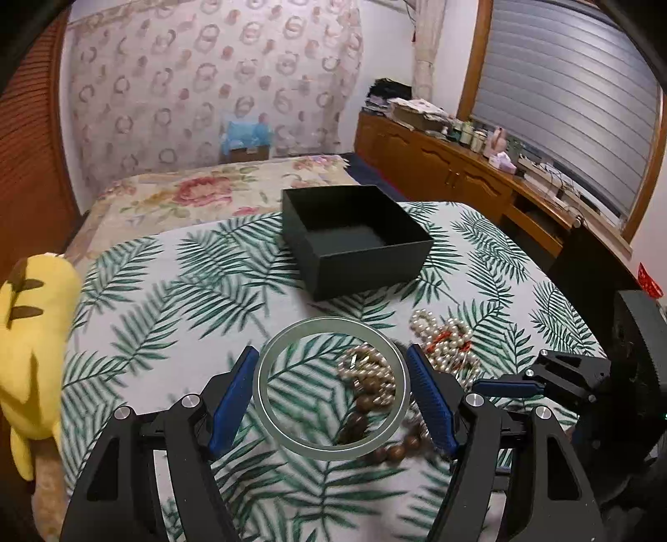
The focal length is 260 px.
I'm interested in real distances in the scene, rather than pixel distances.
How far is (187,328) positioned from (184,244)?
12.8 centimetres

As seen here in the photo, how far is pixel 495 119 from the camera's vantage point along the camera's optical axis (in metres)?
1.30

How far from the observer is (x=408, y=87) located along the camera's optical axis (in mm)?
1646

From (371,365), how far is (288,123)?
210.9 cm

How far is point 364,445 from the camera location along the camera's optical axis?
0.291ft

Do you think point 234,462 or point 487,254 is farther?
point 487,254

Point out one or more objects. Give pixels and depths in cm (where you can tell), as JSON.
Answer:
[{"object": "pale green bangle", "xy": [267, 400]}, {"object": "floral bed", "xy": [200, 192], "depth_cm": 94.8}, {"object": "black open box", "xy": [354, 240], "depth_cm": 32.6}, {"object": "yellow plush toy", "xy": [33, 359]}, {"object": "wooden cabinet", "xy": [450, 167], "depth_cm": 134.1}]

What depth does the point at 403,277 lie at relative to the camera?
0.27 m

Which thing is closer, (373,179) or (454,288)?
(454,288)

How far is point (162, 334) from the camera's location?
19.1 centimetres

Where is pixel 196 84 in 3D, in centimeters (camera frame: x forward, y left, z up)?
(120.8, 97.3, 142.2)

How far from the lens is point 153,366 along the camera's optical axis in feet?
0.55

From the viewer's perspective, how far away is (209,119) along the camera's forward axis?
1460 mm

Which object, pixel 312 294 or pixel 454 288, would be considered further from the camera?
pixel 454 288

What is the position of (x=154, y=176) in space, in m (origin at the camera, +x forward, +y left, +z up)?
(0.986, 0.909, 0.545)

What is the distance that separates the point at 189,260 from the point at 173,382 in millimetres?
148

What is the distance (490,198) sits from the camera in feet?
3.82

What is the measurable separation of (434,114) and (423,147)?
27.2cm
